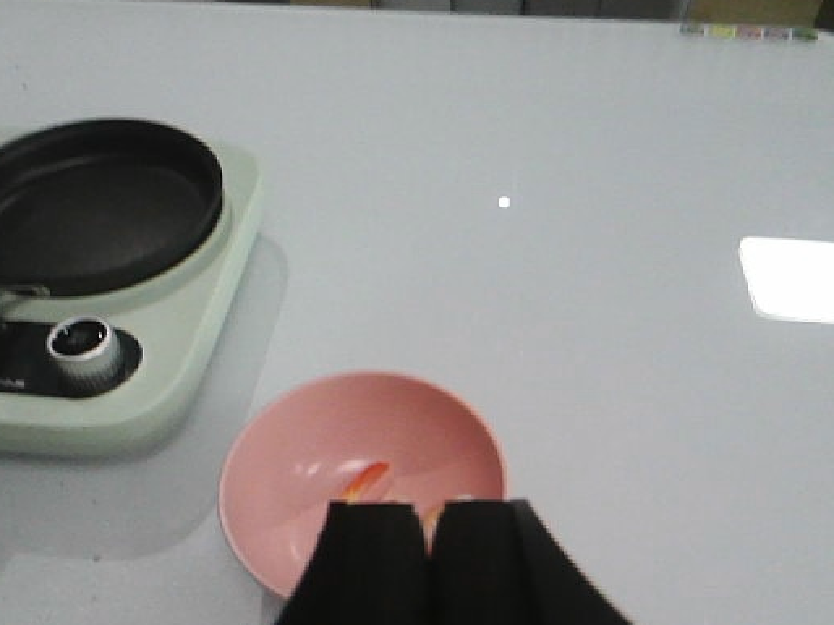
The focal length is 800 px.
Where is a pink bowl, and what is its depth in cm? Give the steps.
Pixel: (342, 425)
Edges: (222, 523), (471, 410)
Span in pixels = sqrt((471 - 222)^2 + (523 - 410)^2) = 273 px
Physical span: about 13.2 cm
Distance from the camera = focal length * physical span / span in pixels = 800 * 13.2 / 273 = 38.7 cm
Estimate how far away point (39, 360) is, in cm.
42.1
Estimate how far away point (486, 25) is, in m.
0.826
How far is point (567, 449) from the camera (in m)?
0.461
